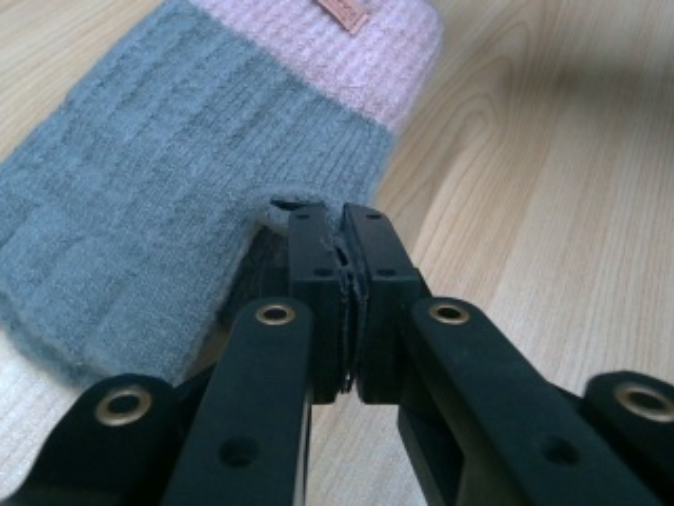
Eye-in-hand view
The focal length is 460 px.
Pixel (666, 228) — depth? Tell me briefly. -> The range from the camera to pixel (666, 228) is 19.6 centimetres.
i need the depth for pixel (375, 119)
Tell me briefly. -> Pixel (375, 119) has a depth from the camera of 17.4 centimetres.
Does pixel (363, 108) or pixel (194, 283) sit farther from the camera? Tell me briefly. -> Ranking pixel (363, 108) and pixel (194, 283) by depth, the farther comes out as pixel (363, 108).
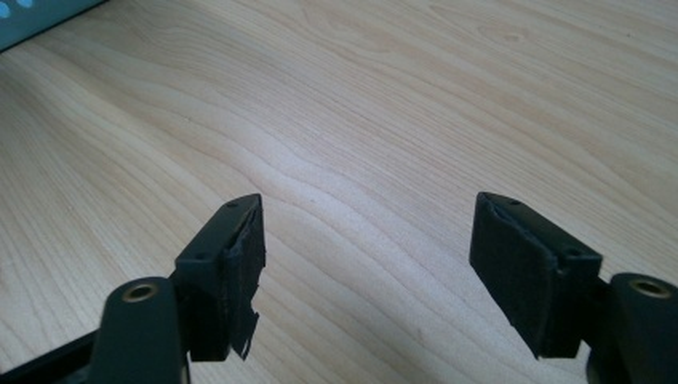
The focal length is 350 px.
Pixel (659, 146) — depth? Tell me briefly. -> The range from the camera to pixel (659, 146) is 18.6 centimetres.
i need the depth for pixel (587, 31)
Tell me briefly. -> Pixel (587, 31) has a depth from the camera of 23.5 centimetres.
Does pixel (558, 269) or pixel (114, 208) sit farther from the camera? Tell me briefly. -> Ranking pixel (558, 269) and pixel (114, 208) by depth, the farther comes out as pixel (114, 208).
